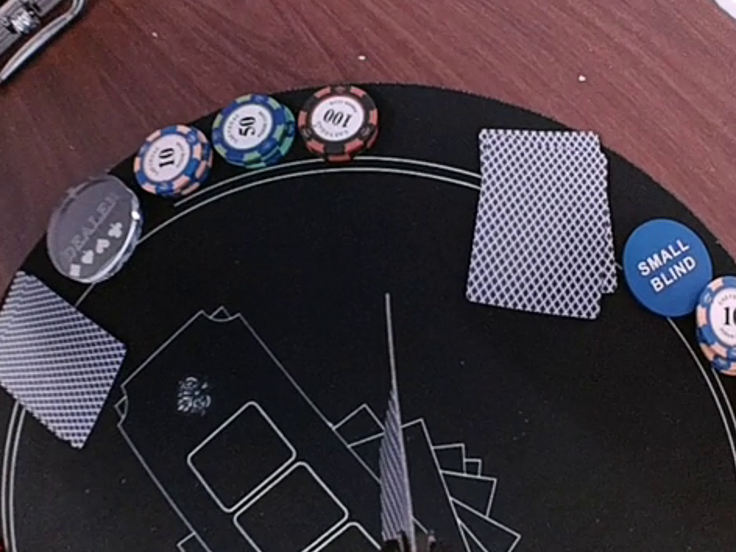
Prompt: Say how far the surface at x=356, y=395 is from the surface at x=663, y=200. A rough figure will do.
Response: 18 centimeters

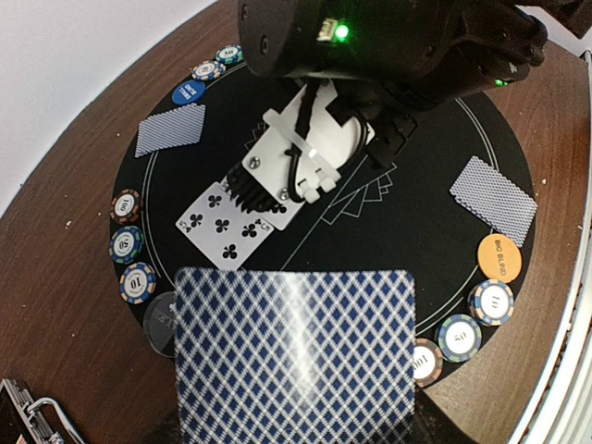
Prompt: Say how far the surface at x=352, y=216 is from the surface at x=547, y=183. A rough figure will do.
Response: 24 centimeters

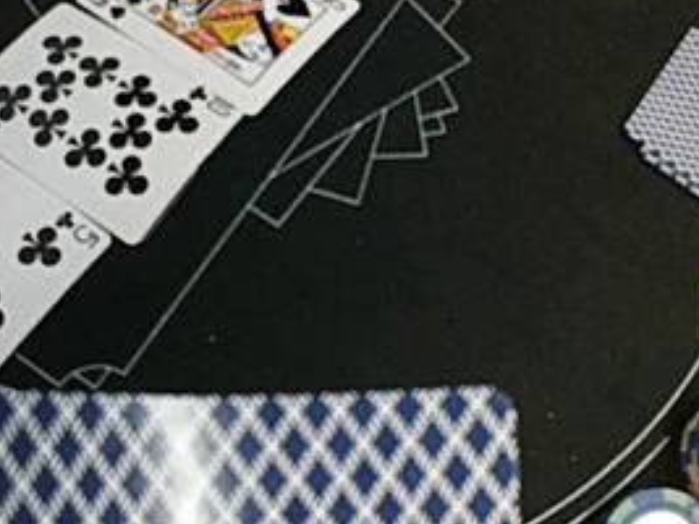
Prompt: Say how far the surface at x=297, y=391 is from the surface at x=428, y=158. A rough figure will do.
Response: 9 centimeters

